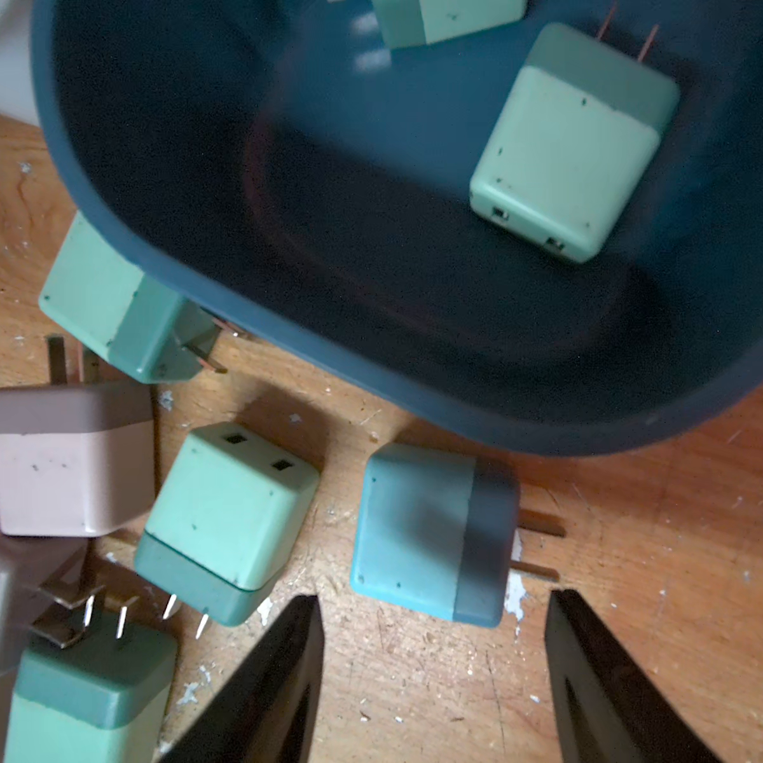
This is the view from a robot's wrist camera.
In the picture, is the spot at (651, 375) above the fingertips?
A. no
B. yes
B. yes
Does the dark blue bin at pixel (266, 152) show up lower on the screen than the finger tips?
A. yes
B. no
B. no
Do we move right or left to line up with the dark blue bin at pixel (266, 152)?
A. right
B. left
B. left
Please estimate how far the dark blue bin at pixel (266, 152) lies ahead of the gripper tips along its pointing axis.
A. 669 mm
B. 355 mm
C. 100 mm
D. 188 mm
C. 100 mm
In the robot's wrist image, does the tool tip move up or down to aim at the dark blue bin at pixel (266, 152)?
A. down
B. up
B. up
